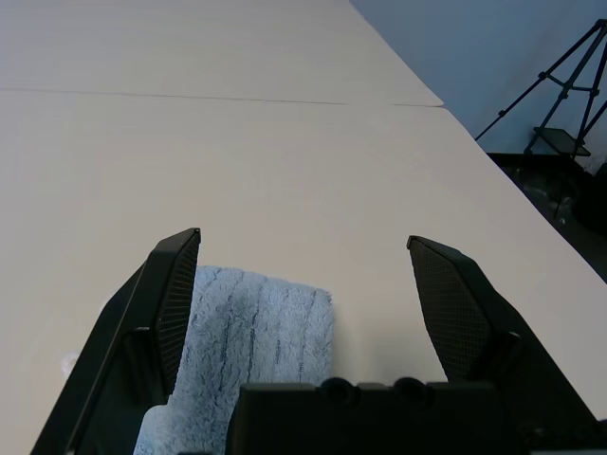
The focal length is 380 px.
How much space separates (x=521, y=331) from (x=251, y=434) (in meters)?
0.06

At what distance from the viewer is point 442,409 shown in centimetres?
6.2

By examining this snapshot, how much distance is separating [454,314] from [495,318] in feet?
0.05

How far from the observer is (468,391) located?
0.212ft

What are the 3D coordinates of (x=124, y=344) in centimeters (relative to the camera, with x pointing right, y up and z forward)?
(-3.6, -2.4, 7.7)

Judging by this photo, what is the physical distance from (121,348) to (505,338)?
0.272ft

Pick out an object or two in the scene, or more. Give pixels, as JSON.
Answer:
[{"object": "black tripod", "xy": [559, 96]}]

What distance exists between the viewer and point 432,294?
0.372 ft

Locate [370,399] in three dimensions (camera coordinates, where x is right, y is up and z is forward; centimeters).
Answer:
(1.2, -2.9, 6.3)

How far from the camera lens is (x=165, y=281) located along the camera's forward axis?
3.58 inches

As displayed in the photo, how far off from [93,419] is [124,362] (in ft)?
0.05

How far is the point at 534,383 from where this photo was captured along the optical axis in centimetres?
7.6

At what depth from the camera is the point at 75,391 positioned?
0.215 feet

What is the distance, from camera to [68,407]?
0.06m

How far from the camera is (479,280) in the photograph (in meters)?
0.10
